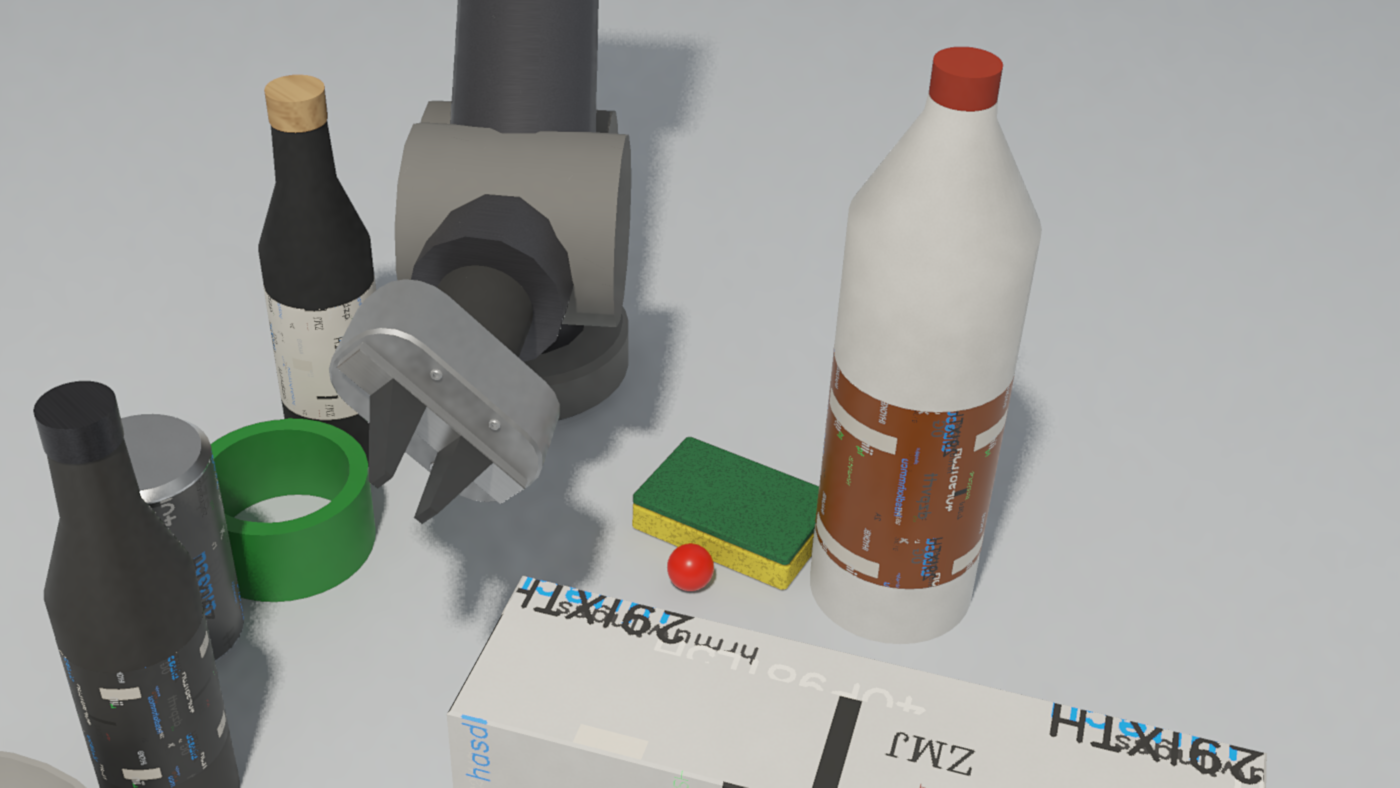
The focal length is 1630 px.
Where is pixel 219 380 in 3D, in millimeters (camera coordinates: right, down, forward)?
(-297, -8, 1007)

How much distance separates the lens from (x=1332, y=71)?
140.4cm

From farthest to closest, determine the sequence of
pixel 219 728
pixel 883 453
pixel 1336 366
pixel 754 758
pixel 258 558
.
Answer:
1. pixel 1336 366
2. pixel 258 558
3. pixel 883 453
4. pixel 219 728
5. pixel 754 758

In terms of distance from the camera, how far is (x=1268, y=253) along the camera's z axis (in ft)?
3.829

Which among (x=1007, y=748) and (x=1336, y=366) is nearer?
(x=1007, y=748)

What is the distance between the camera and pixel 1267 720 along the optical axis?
2.685 feet

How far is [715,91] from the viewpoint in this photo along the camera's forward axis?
1.334m

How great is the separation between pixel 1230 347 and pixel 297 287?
602mm

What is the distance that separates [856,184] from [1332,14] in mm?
572

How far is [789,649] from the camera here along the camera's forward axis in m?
0.433

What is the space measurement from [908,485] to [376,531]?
0.307 meters

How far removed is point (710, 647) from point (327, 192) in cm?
49.3

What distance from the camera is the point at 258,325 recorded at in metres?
1.054

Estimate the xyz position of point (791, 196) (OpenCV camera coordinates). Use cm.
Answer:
(6.8, -14.6, 120.7)

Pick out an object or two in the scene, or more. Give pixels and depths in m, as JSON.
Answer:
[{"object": "ball", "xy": [690, 567], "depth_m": 0.860}, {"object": "sponge", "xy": [730, 511], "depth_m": 0.890}]

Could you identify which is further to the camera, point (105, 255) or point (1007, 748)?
point (105, 255)

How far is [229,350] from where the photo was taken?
1.032 meters

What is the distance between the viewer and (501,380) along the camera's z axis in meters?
0.710
